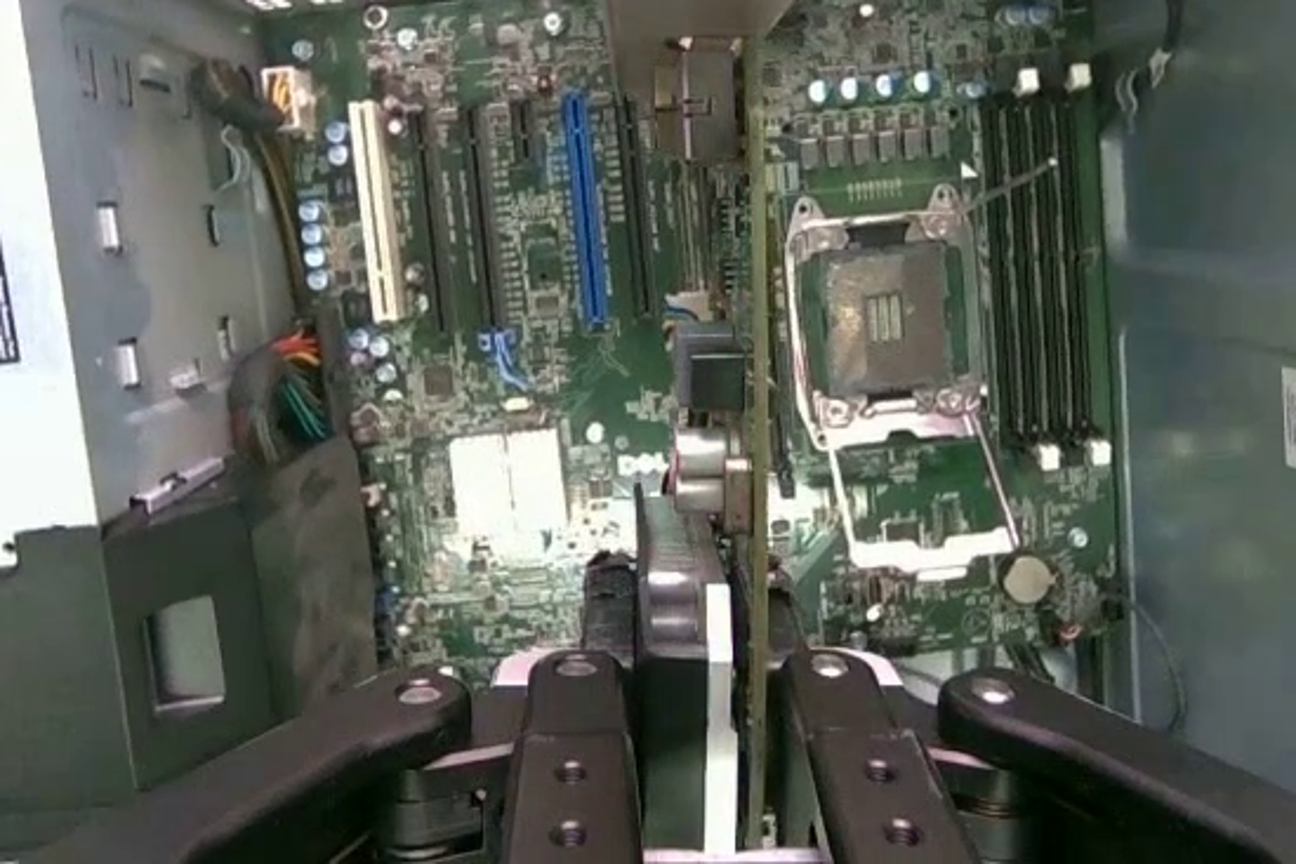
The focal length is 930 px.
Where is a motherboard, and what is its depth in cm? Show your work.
Position in the image: (507, 241)
Endpoints: (344, 324), (1098, 259)
Size in pixels = sqrt((1098 - 344)^2 + (324 - 259)^2) = 757 px
Actual size: about 30.5 cm
Depth = focal length * actual size / size in pixels = 930 * 30.5 / 757 = 37.5 cm
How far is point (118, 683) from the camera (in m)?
0.237
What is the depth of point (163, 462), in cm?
26.9
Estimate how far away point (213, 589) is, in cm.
25.6
